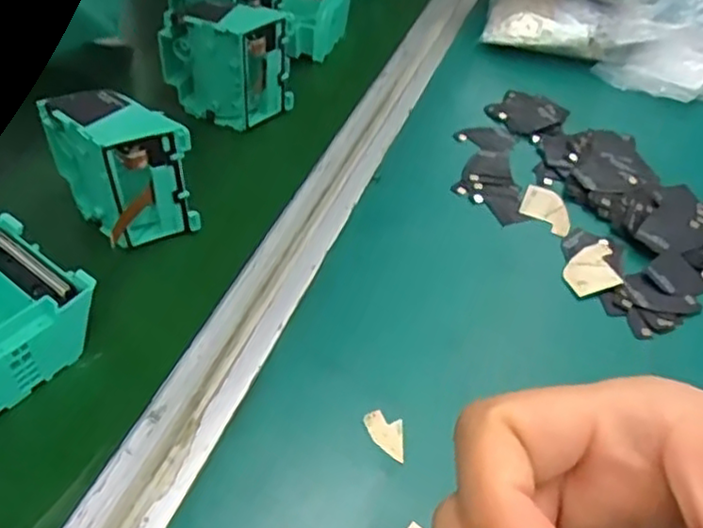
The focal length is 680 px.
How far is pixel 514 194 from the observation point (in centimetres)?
43.0

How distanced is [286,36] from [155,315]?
199 millimetres

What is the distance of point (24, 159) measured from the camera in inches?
17.80

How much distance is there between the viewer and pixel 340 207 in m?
0.414

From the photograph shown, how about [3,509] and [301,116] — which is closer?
[3,509]

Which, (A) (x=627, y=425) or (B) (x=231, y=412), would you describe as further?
(B) (x=231, y=412)

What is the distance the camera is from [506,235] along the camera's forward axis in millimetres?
410

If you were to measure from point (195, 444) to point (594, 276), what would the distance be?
0.236 meters

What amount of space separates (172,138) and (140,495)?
174 millimetres

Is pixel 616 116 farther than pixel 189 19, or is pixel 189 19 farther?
pixel 616 116

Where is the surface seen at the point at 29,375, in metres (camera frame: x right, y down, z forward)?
(-0.148, 0.052, 0.312)

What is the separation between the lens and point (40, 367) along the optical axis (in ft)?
1.036

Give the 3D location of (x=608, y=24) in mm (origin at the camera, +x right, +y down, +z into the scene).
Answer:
(202, -189, 531)

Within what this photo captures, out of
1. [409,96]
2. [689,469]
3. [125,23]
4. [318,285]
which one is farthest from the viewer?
[125,23]

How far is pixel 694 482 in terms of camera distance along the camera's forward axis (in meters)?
0.141

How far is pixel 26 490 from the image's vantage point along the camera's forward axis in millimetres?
316

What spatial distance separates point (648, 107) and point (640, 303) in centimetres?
20.1

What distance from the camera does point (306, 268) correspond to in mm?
379

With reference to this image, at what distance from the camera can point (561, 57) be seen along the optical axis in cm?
54.1

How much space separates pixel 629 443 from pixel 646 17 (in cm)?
49.5

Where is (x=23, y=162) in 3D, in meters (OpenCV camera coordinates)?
(-0.220, -0.068, 0.452)

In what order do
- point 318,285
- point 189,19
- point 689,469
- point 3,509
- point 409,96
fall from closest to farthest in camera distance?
point 689,469 < point 3,509 < point 318,285 < point 189,19 < point 409,96

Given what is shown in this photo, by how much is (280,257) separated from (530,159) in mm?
188
